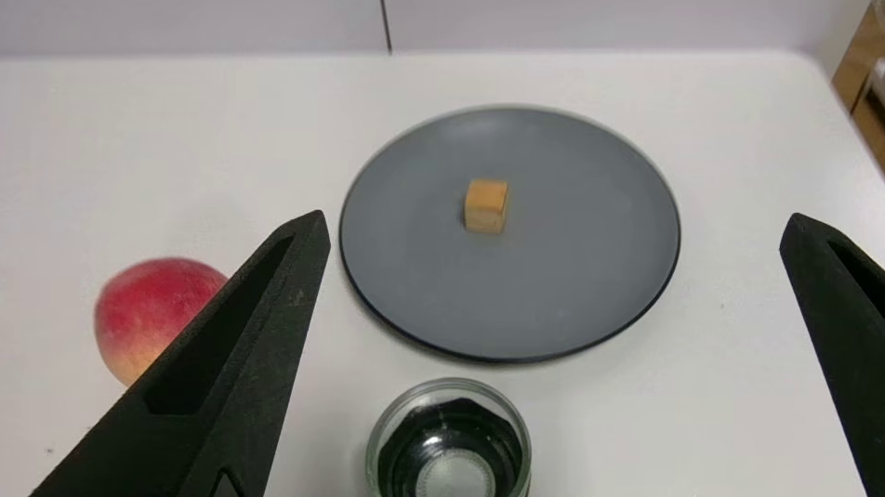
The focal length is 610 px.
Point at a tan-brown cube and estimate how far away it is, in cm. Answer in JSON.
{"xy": [485, 198], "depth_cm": 40.8}
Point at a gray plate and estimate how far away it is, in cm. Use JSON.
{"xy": [515, 295], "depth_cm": 38.9}
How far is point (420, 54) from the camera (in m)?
0.591
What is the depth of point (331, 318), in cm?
38.6
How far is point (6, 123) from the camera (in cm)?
51.6
